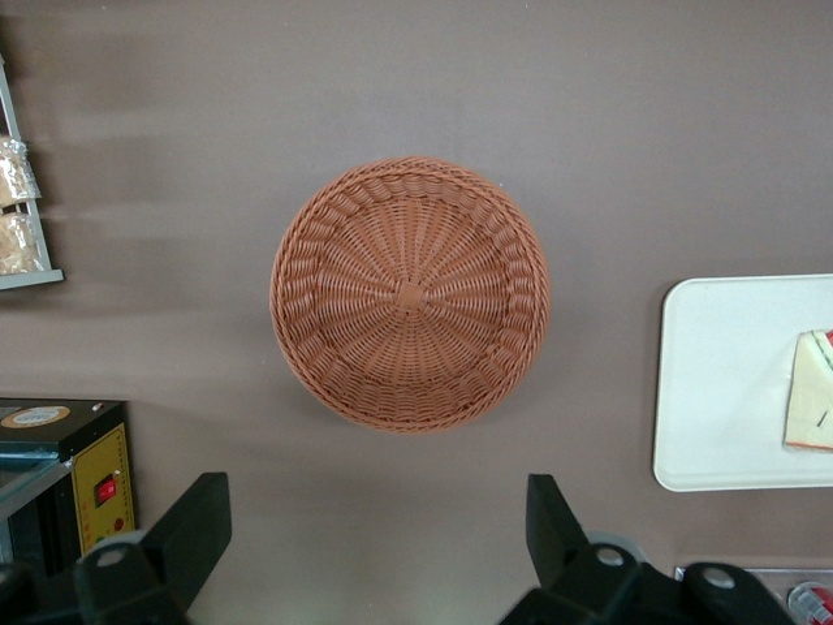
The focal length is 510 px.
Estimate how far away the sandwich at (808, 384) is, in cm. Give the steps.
True span ≈ 14.2 cm
Opposite edges: (808, 332), (808, 447)
Span in the image = 447 - 332 = 115 px
Depth = focal length × true span / span in the image = 510 × 14.2 / 115 = 63.0 cm
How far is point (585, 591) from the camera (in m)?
0.09
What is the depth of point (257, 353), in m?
0.60
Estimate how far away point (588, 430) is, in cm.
61.9
